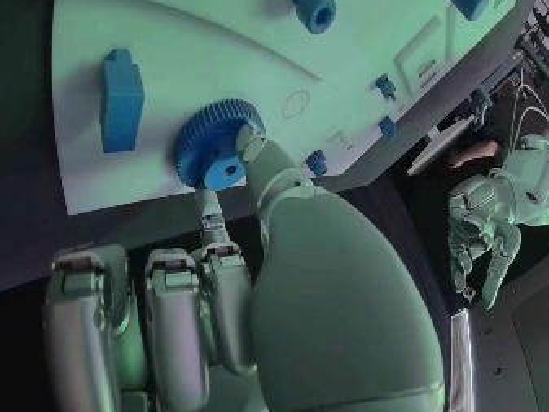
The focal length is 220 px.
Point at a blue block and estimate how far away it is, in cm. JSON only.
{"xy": [122, 101], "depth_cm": 5.4}
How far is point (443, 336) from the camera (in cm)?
173.2
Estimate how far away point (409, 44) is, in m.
0.140
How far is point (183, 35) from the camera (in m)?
0.069
